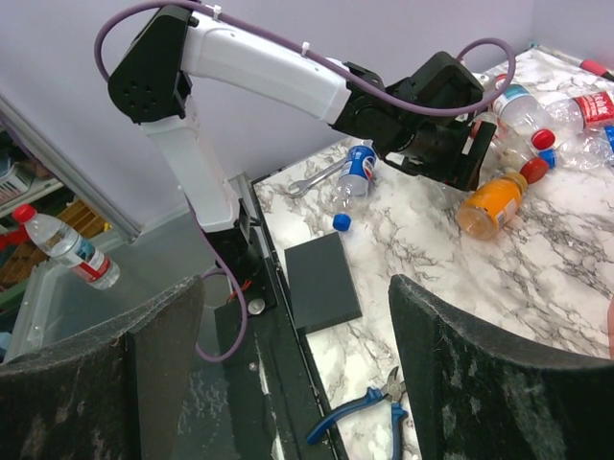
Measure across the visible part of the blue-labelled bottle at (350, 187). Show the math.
Actual size ≈ 5.6 cm
Opposite edges: (337, 185), (367, 191)
Size in pixels = √((367 − 337)² + (191 − 185)²) = 31 px
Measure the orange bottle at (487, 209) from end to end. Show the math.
Actual size ≈ 12.6 cm
Opposite edges: (466, 231), (521, 175)
Size in pixels = √((521 − 466)² + (231 − 175)²) = 78 px
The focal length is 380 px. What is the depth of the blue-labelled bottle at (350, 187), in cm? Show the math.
Distance from the camera = focal length × actual size / size in pixels = 380 × 5.6 / 31 = 68.6 cm
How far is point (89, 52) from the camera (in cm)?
63.5
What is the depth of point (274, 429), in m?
0.496
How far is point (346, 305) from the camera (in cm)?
55.7
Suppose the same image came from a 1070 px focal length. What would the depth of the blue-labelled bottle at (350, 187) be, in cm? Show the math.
Distance from the camera = focal length × actual size / size in pixels = 1070 × 5.6 / 31 = 193.3 cm
